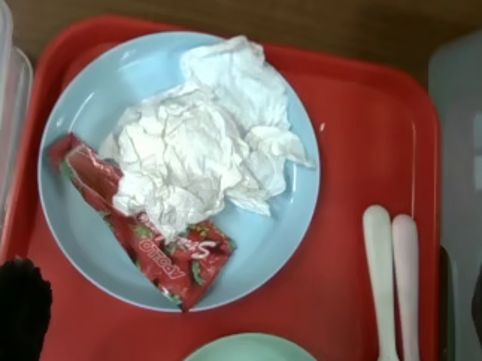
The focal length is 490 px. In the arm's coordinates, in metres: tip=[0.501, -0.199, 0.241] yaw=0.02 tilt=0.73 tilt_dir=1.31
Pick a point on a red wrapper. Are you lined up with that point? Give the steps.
Red wrapper: at (175, 254)
Going straight down, the gripper lands at: (169, 247)
Offset right in the image ≈ 0.003 m
Offset up in the image ≈ -0.004 m
Image right, in the arm's axes = (cos(yaw), sin(yaw)) = (cos(0.02), sin(0.02)) = (1.000, 0.020)
Image up, in the arm's axes = (-sin(yaw), cos(yaw)) = (-0.020, 1.000)
Move = offset right × image right + offset up × image up = 0.003 × (1.000, 0.020) + (-0.004) × (-0.020, 1.000) = (0.003, -0.004) m
New position = tip + move = (0.501, -0.199) + (0.003, -0.004) = (0.504, -0.203) m
Distance to move = √(0.003² + (-0.004)²) = 0.005 m
Lined up (within 0.02 m)? 0.005 < 0.02, so yes
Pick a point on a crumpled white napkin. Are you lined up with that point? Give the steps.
Crumpled white napkin: at (187, 142)
Going straight down, the gripper lands at: (169, 247)
Offset right in the image ≈ 0.008 m
Offset up in the image ≈ 0.071 m
Image right, in the arm's axes = (cos(yaw), sin(yaw)) = (cos(0.02), sin(0.02)) = (1.000, 0.020)
Image up, in the arm's axes = (-sin(yaw), cos(yaw)) = (-0.020, 1.000)
Move = offset right × image right + offset up × image up = 0.008 × (1.000, 0.020) + 0.071 × (-0.020, 1.000) = (0.007, 0.071) m
New position = tip + move = (0.501, -0.199) + (0.007, 0.071) = (0.508, -0.128) m
Distance to move = √(0.007² + 0.071²) = 0.071 m
Lined up (within 0.02 m)? 0.071 ≥ 0.02, so no
